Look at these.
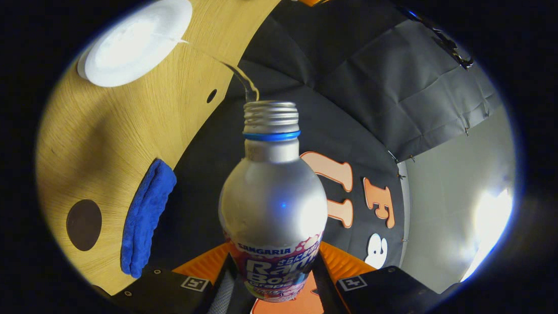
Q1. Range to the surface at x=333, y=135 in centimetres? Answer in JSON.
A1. {"value_cm": 77.0}

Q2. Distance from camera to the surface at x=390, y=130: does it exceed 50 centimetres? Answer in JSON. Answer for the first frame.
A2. {"value": true}

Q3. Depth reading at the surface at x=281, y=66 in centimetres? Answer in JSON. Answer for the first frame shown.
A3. {"value_cm": 72.3}

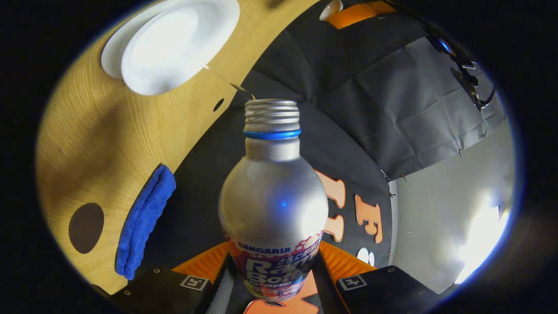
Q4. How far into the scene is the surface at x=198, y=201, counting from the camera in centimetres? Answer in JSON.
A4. {"value_cm": 40.1}

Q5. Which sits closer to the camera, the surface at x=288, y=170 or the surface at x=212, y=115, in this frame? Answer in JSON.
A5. {"value": "surface at x=288, y=170"}

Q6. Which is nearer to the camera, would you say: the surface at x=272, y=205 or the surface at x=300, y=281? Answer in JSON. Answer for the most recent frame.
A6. {"value": "surface at x=272, y=205"}

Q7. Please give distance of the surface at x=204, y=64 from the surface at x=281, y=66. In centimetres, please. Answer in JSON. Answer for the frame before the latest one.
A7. {"value_cm": 57.7}

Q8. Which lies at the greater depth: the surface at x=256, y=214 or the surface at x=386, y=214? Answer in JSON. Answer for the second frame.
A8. {"value": "surface at x=386, y=214"}

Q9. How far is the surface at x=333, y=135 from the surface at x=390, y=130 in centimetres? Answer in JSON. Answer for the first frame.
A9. {"value_cm": 55.2}

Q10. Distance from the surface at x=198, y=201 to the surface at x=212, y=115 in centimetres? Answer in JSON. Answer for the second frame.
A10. {"value_cm": 31.0}

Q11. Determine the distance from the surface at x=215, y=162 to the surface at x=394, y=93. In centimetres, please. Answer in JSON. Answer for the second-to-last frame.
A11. {"value_cm": 100.7}

